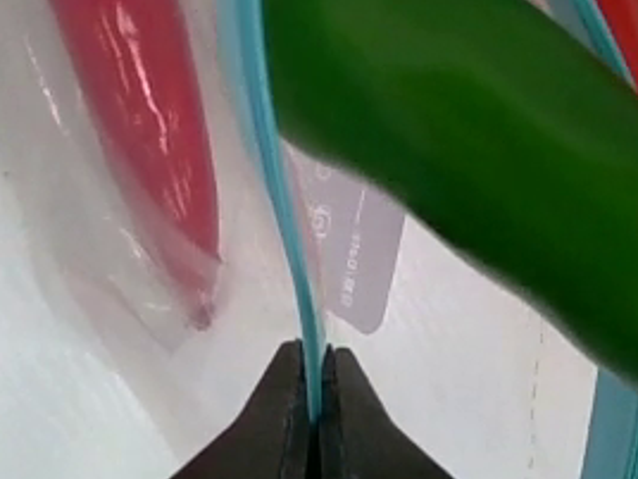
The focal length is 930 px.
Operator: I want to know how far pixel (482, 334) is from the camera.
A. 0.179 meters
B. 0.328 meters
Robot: B.
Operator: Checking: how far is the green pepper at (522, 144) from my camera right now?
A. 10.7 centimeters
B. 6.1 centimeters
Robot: A.
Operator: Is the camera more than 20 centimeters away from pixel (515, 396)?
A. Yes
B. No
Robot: A.
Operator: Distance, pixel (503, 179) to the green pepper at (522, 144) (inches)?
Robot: 0.2 inches
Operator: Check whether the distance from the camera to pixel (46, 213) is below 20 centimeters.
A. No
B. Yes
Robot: A.
